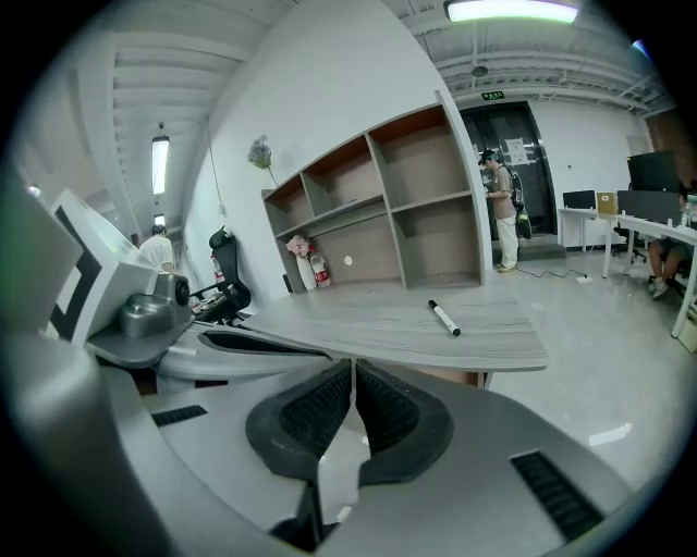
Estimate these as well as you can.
straight-line distance the marker at 444,317 to the point at 357,279: 52.3 centimeters.
the marker at 444,317 compared to the point at 357,279, nearer: The marker at 444,317.
closer to viewer the point at 292,240 vs the point at 361,351: The point at 361,351.
the point at 265,177-the point at 402,249 closer to camera: The point at 402,249.
depth reading for the point at 476,350: 23.0 centimeters.
